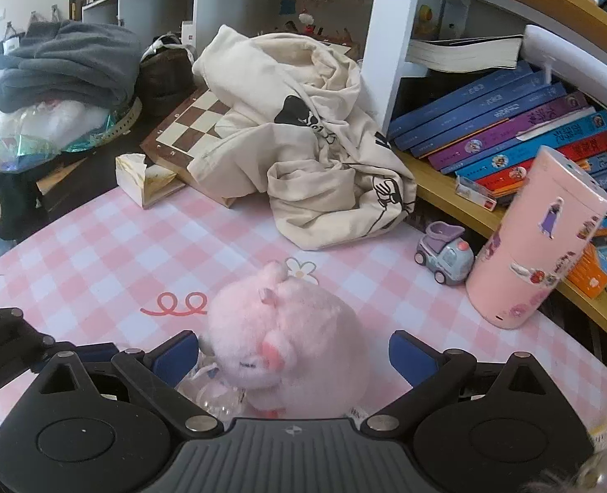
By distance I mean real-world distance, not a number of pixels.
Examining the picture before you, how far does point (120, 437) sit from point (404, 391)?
0.207 meters

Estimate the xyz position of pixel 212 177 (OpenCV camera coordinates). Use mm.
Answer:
(-82, -63, 268)

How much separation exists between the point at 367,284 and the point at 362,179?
112 millimetres

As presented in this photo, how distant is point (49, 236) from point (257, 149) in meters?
0.251

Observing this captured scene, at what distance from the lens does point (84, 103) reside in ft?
0.965

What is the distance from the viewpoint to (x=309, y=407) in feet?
0.476

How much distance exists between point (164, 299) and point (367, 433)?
0.724ft

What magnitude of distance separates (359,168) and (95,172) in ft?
1.062

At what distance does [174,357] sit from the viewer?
0.325 ft

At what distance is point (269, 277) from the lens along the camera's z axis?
0.139 metres

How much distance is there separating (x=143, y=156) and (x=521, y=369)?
13.90 inches

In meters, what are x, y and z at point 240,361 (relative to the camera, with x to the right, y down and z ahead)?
(-0.028, 0.051, 0.129)

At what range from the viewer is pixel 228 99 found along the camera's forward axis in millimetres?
284

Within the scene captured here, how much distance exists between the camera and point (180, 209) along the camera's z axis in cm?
31.7

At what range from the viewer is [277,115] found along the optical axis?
275 mm

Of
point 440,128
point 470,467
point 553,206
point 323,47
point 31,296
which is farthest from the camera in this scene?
point 440,128

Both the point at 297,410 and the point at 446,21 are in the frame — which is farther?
the point at 446,21

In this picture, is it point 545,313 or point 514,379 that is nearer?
point 514,379

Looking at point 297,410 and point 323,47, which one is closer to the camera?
point 297,410

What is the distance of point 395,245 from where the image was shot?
32.1 centimetres

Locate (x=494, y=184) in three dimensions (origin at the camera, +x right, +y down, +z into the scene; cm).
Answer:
(24.7, -8.2, 33.9)

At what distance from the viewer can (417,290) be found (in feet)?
0.911

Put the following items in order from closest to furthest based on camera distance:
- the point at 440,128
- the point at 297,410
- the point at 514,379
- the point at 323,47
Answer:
the point at 514,379, the point at 297,410, the point at 323,47, the point at 440,128
